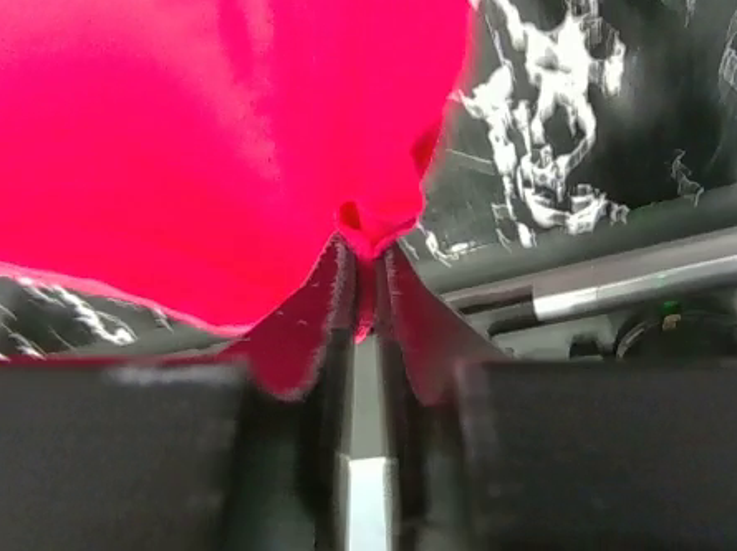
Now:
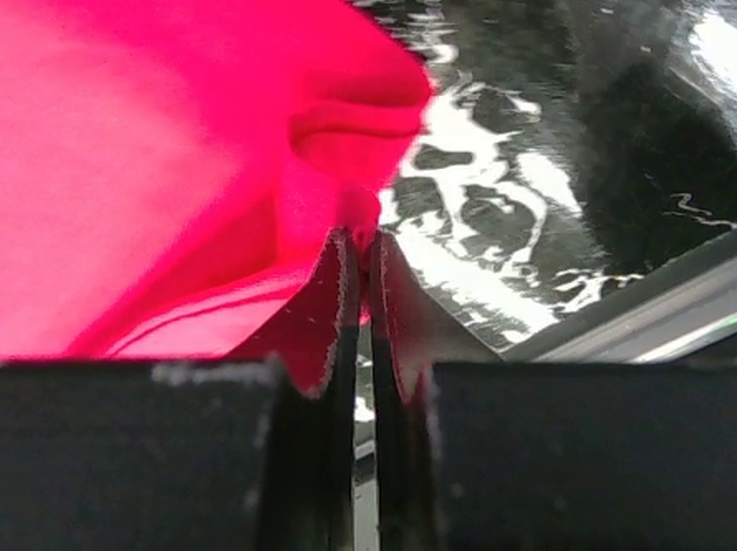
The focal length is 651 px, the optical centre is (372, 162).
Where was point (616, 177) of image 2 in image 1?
[647, 121]
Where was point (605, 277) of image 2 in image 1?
[606, 201]
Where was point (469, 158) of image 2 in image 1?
[569, 70]
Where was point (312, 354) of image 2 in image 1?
on the gripper
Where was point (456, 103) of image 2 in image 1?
[581, 27]
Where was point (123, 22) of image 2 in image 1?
out of view
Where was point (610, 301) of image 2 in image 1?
[598, 228]
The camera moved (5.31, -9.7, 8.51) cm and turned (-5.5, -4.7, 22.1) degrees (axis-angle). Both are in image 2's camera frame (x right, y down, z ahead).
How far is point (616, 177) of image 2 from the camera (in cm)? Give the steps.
In image 1: (647, 121)
Lens distortion: small
Without the rotation = (647, 121) rotated by (5.5, 4.7, -22.1) degrees = (666, -61)
Shift in y = -61 - 177 = -238 px
Pixels from centre = -61 - 162 = -223 px
Depth = (focal length · move down - pixels from centre · move ahead) / shift = (651 · (-9.7) - (-223) · 8.51) / (-238) = (-6314.7 - (-1897.73)) / (-238) = -4416.97 / (-238) = 18.6 cm
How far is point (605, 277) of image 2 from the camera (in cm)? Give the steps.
In image 1: (606, 201)
Lens distortion: small
Without the rotation = (606, 201) rotated by (5.5, 4.7, -22.1) degrees = (654, 35)
Shift in y = 35 - 277 = -242 px
Pixels from centre = 35 - 162 = -127 px
Depth = (focal length · move down - pixels from centre · move ahead) / shift = (651 · (-9.7) - (-127) · 8.51) / (-242) = (-6314.7 - (-1080.77)) / (-242) = -5233.93 / (-242) = 21.6 cm
